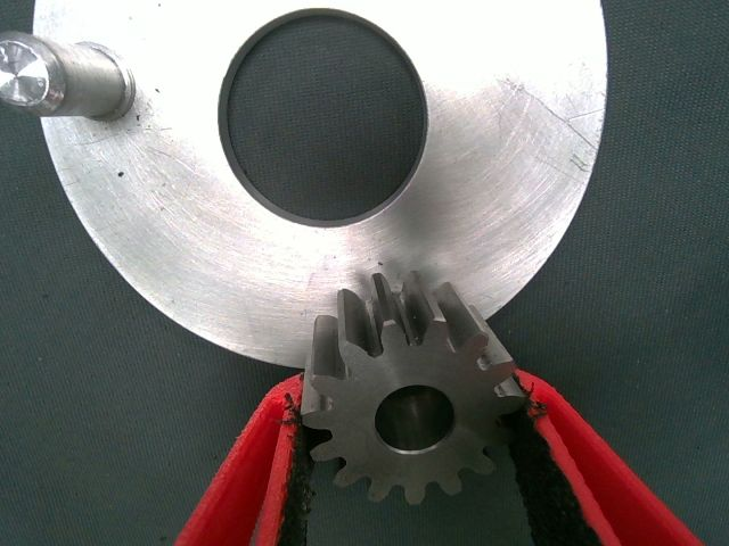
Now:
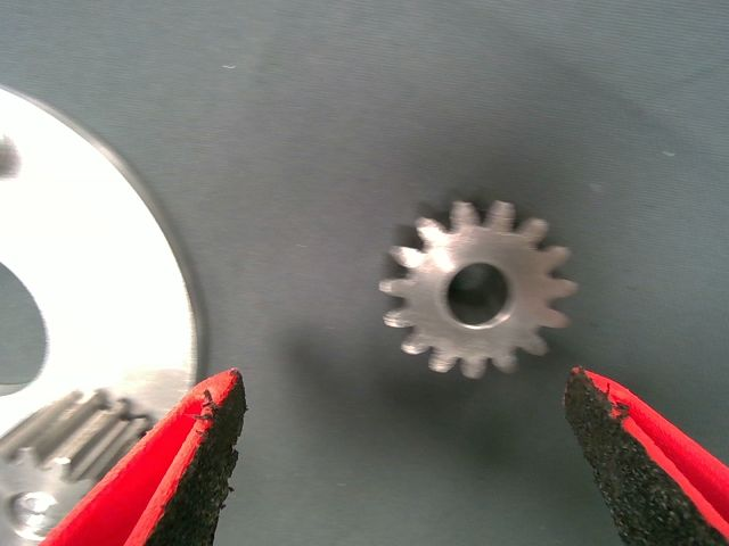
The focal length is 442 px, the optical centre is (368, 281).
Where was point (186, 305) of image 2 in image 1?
[575, 201]
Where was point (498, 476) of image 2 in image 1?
[710, 452]
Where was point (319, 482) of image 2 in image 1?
hidden
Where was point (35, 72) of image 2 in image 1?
out of view
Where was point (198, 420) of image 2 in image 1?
on the gripper
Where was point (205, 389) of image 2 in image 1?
on the gripper
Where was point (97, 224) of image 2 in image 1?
[542, 79]
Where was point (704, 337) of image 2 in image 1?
out of view
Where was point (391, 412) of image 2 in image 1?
[662, 369]
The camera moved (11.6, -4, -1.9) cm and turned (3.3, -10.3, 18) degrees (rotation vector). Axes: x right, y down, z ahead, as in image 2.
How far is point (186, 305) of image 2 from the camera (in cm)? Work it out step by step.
In image 1: (575, 201)
Lens distortion: small
With the camera's turn undone = (575, 201) rotated by (-3.3, 10.3, -18) degrees = (641, 142)
Disparity in x = 641 − 186 = 455 px
Pixels from centre = 641 − 368 = 273 px
Depth = (focal length × move right − pixels from centre × move ahead) / disparity = (442 × 11.6 − 273 × (-1.9)) / 455 = (5127.2 − (-518.7)) / 455 = 5645.9 / 455 = 12.4 cm
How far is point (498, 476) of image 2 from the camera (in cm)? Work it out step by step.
In image 1: (710, 452)
Lens distortion: small
With the camera's turn undone = (710, 452) rotated by (-3.3, 10.3, -18) degrees = (920, 364)
Disparity in x = 920 − 498 = 422 px
Pixels from centre = 920 − 368 = 552 px
Depth = (focal length × move right − pixels from centre × move ahead) / disparity = (442 × 11.6 − 552 × (-1.9)) / 422 = (5127.2 − (-1048.8)) / 422 = 6176 / 422 = 14.6 cm
